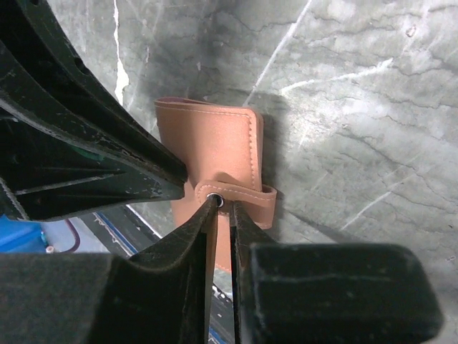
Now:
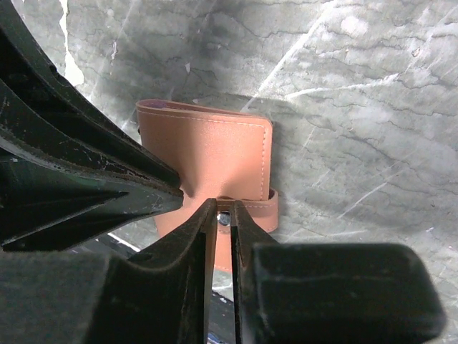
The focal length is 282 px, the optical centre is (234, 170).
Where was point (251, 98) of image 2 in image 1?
[250, 93]
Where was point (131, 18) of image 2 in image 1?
[158, 25]
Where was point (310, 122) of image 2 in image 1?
[305, 118]
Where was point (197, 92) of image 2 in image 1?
[207, 90]
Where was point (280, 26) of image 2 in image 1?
[271, 18]
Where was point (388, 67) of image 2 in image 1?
[381, 51]
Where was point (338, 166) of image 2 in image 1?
[335, 169]
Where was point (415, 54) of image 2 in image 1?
[410, 34]
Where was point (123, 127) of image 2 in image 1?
[154, 124]
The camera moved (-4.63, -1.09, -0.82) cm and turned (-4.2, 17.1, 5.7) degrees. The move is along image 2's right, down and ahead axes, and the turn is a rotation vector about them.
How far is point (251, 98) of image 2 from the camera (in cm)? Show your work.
In image 1: (250, 93)
Lens distortion: small
Without the rotation = (250, 93) rotated by (4.2, -17.1, -5.7) degrees = (154, 70)
Disparity in x = 154 − 251 = -97 px
Pixels from centre = 154 − 234 = -80 px
Depth = (focal length × move right − pixels from centre × move ahead) ÷ disparity = (282 × (-4.63) − (-80) × (-0.82)) ÷ (-97) = (-1305.66 − 65.6) ÷ (-97) = -1371.26 ÷ (-97) = 14.1 cm
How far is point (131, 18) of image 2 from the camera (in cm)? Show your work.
In image 1: (158, 25)
Lens distortion: small
Without the rotation = (158, 25) rotated by (4.2, -17.1, -5.7) degrees = (31, -13)
Disparity in x = 31 − 131 = -100 px
Pixels from centre = 31 − 234 = -203 px
Depth = (focal length × move right − pixels from centre × move ahead) ÷ disparity = (282 × (-4.63) − (-203) × (-0.82)) ÷ (-100) = (-1305.66 − 166.46) ÷ (-100) = -1472.12 ÷ (-100) = 14.7 cm
